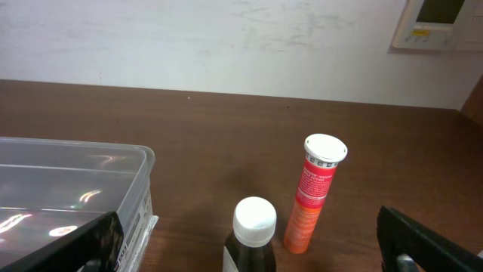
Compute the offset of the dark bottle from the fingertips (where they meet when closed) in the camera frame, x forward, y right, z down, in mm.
(72, 7, 48)
